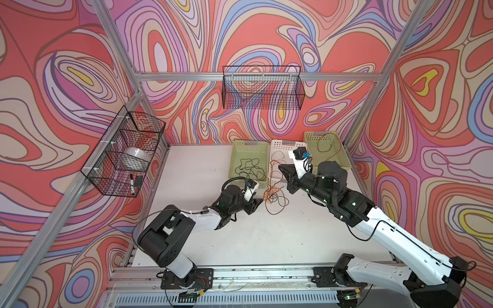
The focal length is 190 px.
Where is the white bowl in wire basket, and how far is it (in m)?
(133, 157), 0.708 m
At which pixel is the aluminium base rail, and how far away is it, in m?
(122, 279), 0.748 m
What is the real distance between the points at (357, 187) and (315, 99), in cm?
54.2
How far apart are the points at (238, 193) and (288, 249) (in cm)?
35.3
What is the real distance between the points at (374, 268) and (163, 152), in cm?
122.1
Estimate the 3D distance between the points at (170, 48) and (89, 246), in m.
0.852
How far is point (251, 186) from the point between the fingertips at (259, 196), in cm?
13.8
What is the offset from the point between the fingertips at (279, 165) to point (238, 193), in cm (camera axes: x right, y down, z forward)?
-14.6, 10.6, 4.8
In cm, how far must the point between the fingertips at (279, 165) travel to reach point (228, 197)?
21.8
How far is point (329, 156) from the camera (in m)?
1.127
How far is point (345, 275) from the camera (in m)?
0.648
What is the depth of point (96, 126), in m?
0.699
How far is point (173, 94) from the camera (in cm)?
101.3
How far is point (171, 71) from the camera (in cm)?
91.7
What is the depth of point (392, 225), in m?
0.445
